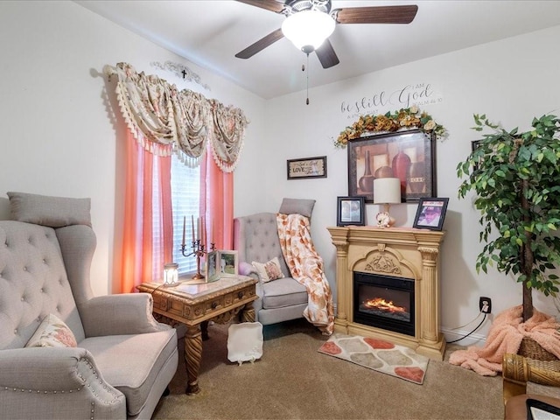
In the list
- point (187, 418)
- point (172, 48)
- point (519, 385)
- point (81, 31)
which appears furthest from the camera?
point (172, 48)

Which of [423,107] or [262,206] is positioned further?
[262,206]

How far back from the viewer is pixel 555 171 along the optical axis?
1841 millimetres

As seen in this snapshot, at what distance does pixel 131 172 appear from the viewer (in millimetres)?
2145

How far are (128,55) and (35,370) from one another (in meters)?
2.21

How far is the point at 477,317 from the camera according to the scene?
2463mm

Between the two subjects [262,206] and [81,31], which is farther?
[262,206]

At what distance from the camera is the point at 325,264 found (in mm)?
3250

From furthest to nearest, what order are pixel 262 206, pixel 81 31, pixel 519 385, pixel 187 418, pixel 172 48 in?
pixel 262 206
pixel 172 48
pixel 81 31
pixel 187 418
pixel 519 385

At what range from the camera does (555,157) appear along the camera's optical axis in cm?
168

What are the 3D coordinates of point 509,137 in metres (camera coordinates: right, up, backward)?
(1.62, 0.51, -1.94)

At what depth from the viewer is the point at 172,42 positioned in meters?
2.38

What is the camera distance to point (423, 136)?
8.68ft

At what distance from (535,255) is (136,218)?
3.04 meters

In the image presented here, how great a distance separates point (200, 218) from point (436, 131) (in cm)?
234

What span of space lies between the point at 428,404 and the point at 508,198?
1511mm

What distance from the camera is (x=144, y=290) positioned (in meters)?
2.10

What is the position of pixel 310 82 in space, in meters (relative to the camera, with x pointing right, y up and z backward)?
(0.35, 1.47, -3.17)

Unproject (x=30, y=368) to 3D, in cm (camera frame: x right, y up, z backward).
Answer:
(-93, -59, -102)

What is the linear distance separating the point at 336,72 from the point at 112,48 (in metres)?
2.06

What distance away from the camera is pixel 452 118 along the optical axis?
254 cm

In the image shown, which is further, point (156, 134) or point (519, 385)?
point (156, 134)

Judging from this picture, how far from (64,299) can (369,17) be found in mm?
2409
